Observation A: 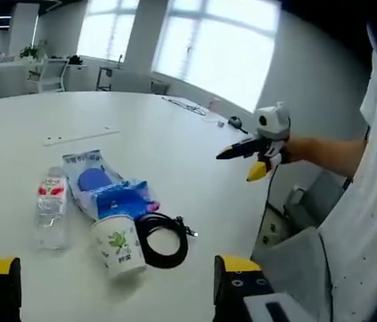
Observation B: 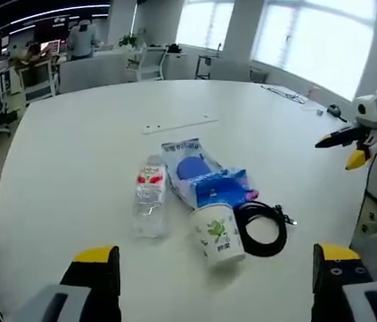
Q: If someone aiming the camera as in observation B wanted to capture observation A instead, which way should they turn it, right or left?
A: right
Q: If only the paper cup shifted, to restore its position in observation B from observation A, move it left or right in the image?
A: right
